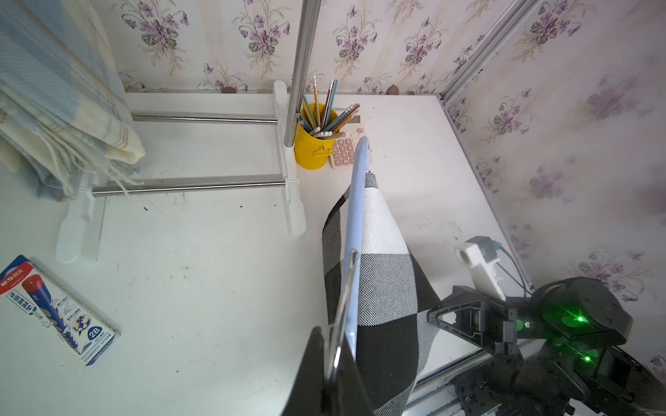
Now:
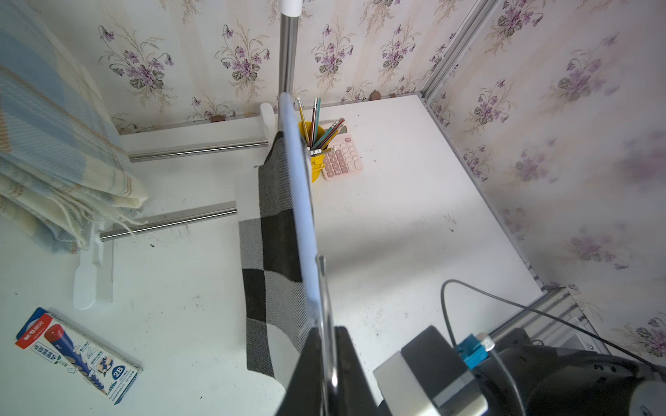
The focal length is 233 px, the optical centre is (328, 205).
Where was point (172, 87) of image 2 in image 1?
[185, 49]
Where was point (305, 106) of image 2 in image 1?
[320, 90]
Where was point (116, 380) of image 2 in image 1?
[91, 340]
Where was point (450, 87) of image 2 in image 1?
[471, 92]
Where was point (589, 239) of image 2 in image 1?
[598, 265]
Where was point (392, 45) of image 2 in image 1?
[417, 39]
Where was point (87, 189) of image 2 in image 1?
[79, 132]
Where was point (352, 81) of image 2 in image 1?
[371, 72]
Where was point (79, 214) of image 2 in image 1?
[68, 158]
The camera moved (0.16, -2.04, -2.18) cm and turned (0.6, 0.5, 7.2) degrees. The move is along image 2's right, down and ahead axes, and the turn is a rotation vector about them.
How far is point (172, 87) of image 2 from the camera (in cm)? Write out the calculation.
Same point in image 1: (185, 49)
Lens distortion: small, but non-square pixels can throw off triangulation
Depth ~ 54.0 cm
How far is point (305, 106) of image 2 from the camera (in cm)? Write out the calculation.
Same point in image 1: (320, 90)
Lens distortion: small, but non-square pixels can throw off triangulation
Depth ~ 74.2 cm
